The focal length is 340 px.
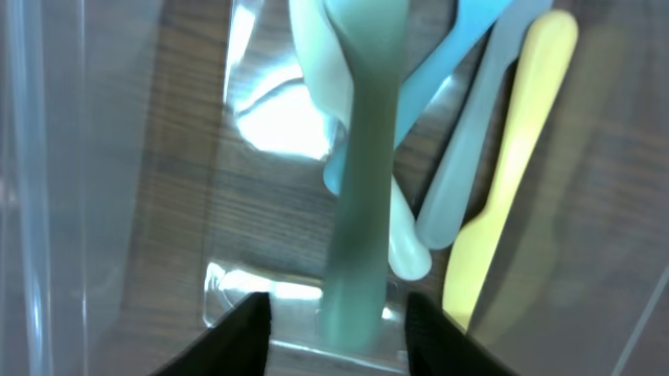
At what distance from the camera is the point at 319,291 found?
0.202 metres

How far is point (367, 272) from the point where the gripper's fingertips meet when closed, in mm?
97

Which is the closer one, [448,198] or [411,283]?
[448,198]

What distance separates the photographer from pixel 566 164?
0.171 meters

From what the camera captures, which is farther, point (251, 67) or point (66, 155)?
point (66, 155)

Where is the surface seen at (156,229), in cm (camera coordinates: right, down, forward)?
(-10.5, 2.5, 20.2)

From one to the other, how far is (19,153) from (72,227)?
0.169ft

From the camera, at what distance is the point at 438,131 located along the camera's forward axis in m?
0.170

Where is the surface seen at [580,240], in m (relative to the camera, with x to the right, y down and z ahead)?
(0.134, 0.029, 0.181)

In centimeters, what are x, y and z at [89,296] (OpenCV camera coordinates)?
(-15.7, 7.1, 21.8)

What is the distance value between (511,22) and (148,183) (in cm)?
20.3

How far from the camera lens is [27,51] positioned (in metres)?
0.182

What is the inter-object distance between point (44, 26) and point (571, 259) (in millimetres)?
309

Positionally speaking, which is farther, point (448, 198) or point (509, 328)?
point (509, 328)

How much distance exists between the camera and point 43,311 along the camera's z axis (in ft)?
0.737

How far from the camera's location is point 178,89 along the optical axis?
0.179 meters

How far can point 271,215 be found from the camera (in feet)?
0.631

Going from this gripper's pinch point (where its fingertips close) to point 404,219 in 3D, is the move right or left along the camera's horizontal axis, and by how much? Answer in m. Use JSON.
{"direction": "right", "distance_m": 0.037}

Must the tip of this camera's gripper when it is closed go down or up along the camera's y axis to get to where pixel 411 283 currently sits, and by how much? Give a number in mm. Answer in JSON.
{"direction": "down", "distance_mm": 21}

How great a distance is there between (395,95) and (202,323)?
18.1 centimetres

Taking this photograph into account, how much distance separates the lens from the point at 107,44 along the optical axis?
0.177 meters

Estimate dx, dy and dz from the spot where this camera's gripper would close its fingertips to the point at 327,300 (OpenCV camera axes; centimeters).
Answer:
(-0.2, 3.3, 10.7)

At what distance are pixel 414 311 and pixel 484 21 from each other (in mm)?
131

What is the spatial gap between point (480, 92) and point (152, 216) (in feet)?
0.624

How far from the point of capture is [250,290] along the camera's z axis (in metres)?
0.206
